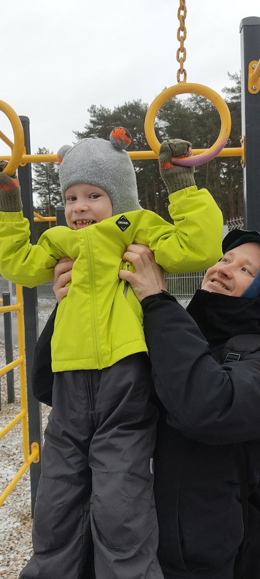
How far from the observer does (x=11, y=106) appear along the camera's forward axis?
1527 mm

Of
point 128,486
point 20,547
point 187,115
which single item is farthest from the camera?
point 187,115

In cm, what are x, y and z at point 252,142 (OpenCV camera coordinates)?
(52, -62, 213)

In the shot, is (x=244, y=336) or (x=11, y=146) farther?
(x=11, y=146)

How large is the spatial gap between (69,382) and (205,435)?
0.40 m

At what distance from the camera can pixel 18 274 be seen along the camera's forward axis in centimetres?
151

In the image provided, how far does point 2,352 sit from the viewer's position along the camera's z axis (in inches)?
475

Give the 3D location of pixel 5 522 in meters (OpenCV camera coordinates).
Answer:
(-0.88, 1.65, 3.49)

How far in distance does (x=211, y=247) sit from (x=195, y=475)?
0.57 meters

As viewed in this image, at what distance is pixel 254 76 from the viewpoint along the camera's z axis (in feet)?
6.78

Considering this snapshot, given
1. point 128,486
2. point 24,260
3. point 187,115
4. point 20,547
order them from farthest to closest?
point 187,115 > point 20,547 > point 24,260 > point 128,486

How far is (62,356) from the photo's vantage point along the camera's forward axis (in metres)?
1.33

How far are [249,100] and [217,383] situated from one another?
4.77ft

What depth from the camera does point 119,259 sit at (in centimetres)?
141

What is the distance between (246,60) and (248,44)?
0.07 meters

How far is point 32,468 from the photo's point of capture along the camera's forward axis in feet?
10.5

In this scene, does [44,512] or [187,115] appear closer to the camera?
[44,512]

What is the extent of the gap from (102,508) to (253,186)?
1487 millimetres

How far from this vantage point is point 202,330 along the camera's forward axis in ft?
4.77

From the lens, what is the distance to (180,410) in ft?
3.66

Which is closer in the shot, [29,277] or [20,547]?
[29,277]

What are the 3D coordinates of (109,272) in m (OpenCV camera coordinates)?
(-0.06, -0.05, 1.37)

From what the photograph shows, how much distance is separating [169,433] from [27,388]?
2288 millimetres
